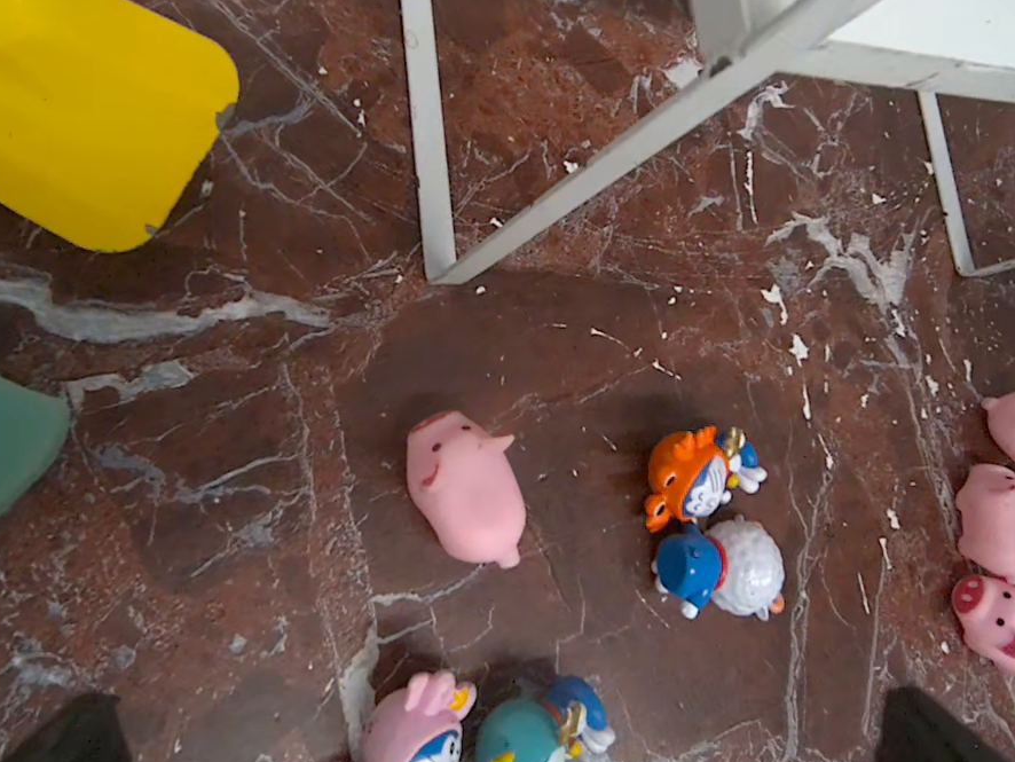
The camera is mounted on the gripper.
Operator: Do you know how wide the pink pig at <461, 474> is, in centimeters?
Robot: It's about 3.3 cm across.
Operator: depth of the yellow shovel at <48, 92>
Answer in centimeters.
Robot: It's 22.9 cm away.
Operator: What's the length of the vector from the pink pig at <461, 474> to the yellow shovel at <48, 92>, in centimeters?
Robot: Roughly 16.3 cm.
